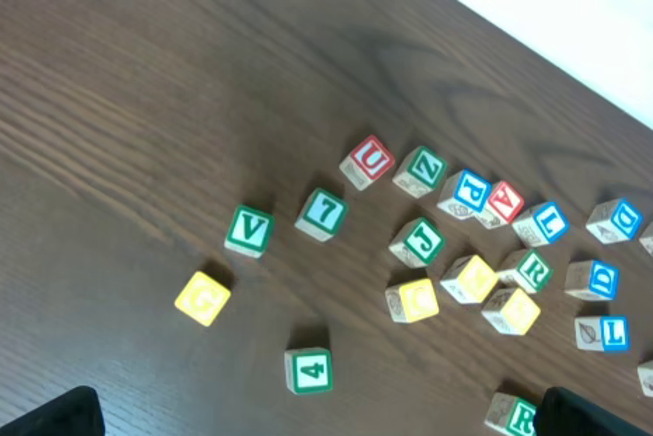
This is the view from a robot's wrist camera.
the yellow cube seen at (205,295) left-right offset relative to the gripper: left by 80 millimeters
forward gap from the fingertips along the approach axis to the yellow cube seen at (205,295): 214 millimeters
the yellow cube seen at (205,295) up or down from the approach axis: down
